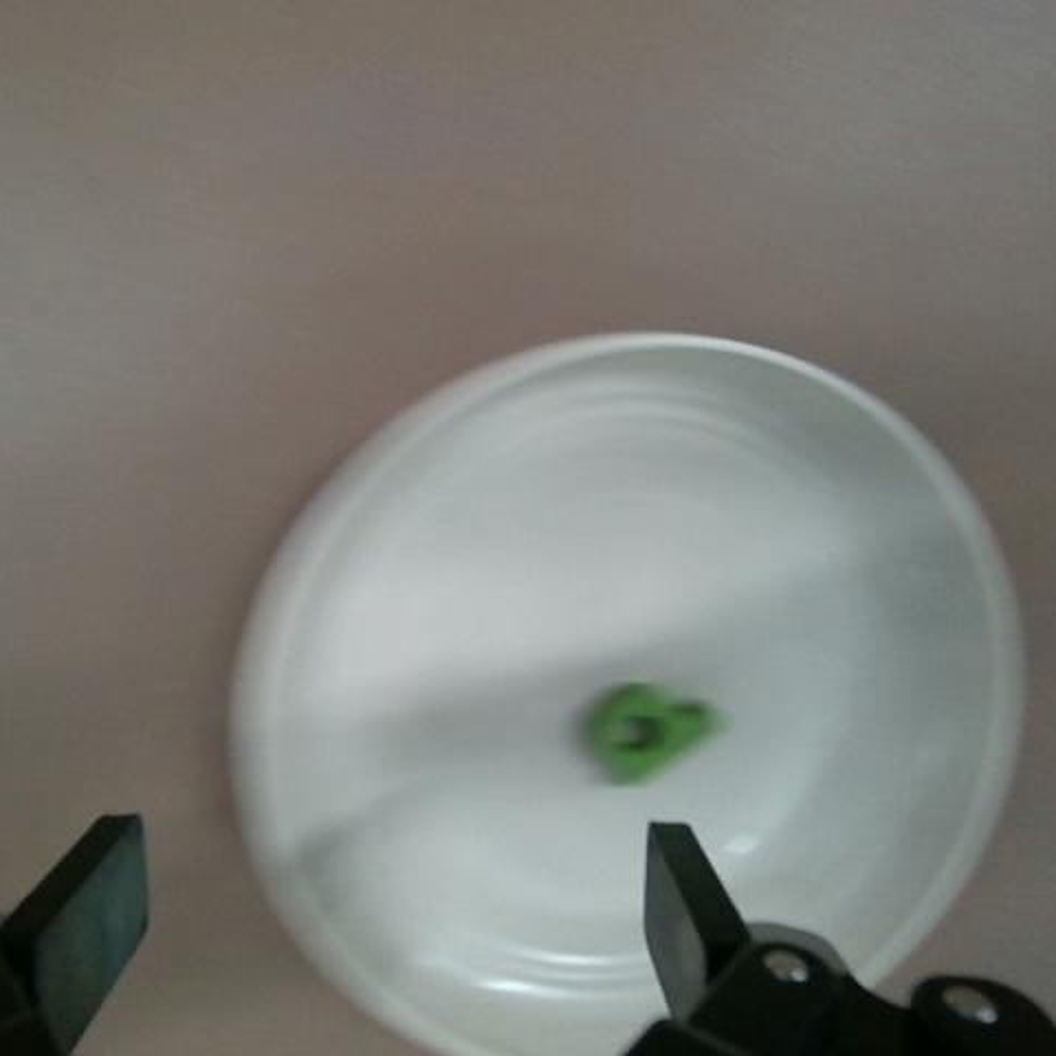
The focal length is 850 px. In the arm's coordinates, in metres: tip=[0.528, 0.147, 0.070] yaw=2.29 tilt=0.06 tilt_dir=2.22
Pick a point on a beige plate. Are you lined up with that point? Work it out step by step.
Beige plate: pixel (454, 663)
Going straight down, the gripper lands at: (402, 727)
Gap right in the picture ~ 0.014 m
Gap up in the picture ~ 0.017 m
Picture right, in the arm's axes = (cos(yaw), sin(yaw)) = (cos(2.29), sin(2.29)) = (-0.659, 0.752)
Picture up, in the arm's axes = (-sin(yaw), cos(yaw)) = (-0.752, -0.659)
Move = gap right * picture right + gap up * picture up = 0.014 * (-0.659, 0.752) + 0.017 * (-0.752, -0.659) = (-0.022, -0.001) m
Goal = tip + move = (0.528, 0.147) + (-0.022, -0.001) = (0.506, 0.146) m
Distance to move = sqrt((-0.022)**2 + (-0.001)**2) = 0.022 m
Lined up (within 0.02 m)? 0.022 >= 0.02, so no
